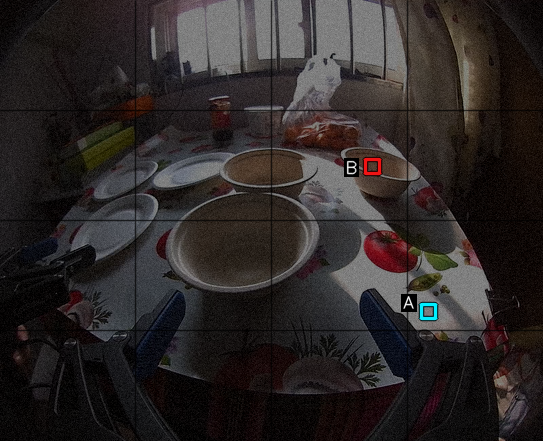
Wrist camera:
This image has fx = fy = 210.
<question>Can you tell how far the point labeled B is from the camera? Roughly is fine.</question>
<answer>about 33 centimetres</answer>
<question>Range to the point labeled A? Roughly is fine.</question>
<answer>about 14 centimetres</answer>
